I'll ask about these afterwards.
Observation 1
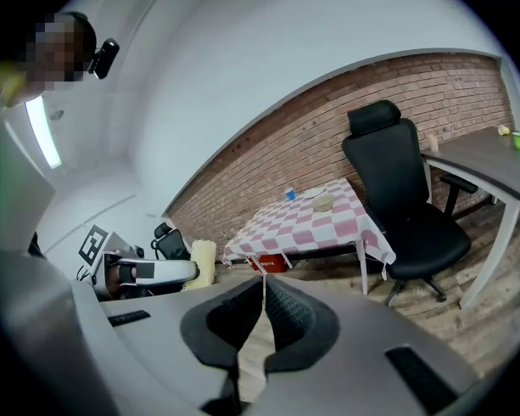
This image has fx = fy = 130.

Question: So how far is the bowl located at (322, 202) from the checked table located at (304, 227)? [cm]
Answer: 17.9

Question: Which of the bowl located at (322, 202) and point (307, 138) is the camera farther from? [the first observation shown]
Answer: point (307, 138)

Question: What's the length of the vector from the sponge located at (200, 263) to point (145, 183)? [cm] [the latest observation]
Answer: 314.9

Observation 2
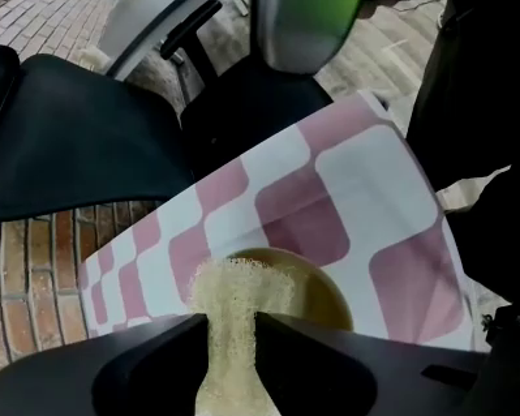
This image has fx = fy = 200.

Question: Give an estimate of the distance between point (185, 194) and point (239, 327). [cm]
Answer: 18.0

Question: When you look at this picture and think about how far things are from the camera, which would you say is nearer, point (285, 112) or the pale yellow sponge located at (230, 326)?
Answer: pale yellow sponge located at (230, 326)

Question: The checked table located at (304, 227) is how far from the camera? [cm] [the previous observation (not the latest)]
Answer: 55.1

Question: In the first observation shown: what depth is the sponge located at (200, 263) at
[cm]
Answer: 15.2

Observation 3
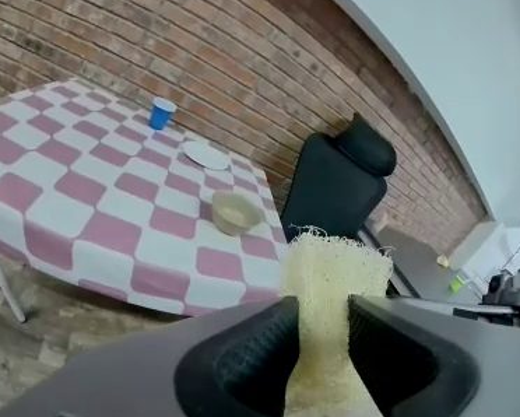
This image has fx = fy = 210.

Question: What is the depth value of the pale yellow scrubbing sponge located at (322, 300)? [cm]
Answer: 10.5

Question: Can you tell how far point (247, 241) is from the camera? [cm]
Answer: 48.2

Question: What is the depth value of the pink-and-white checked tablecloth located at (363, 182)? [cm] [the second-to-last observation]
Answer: 16.2

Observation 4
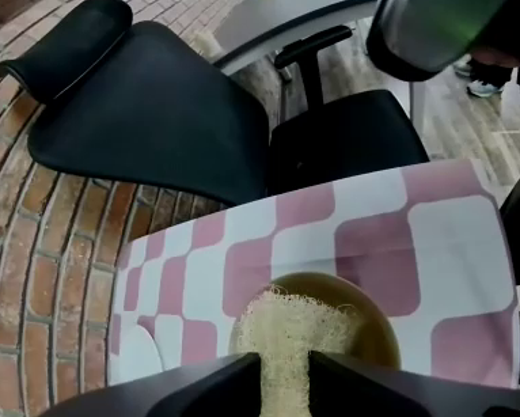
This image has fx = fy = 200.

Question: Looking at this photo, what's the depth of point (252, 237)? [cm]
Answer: 23.5

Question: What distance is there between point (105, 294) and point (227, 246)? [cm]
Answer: 35.2

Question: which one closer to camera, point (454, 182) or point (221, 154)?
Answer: point (454, 182)

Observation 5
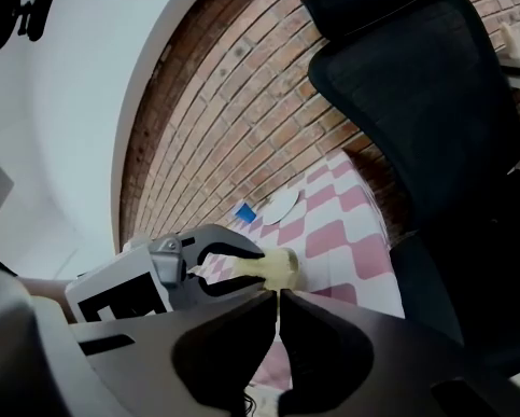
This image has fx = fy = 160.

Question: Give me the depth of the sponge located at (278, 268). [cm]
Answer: 20.6

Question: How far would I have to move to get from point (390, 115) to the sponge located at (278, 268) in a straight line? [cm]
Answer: 40.3

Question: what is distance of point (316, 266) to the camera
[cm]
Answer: 25.1

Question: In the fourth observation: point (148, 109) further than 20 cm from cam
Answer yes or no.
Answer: yes

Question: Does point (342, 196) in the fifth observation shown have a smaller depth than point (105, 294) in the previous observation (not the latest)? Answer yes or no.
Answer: yes

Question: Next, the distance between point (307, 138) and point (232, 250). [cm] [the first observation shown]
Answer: 98.4

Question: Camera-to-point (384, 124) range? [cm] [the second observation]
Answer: 16.0

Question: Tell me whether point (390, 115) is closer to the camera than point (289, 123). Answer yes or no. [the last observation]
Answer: yes

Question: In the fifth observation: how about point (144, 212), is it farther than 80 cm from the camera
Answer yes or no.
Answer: yes

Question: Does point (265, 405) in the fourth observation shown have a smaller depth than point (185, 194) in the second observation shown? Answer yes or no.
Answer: yes

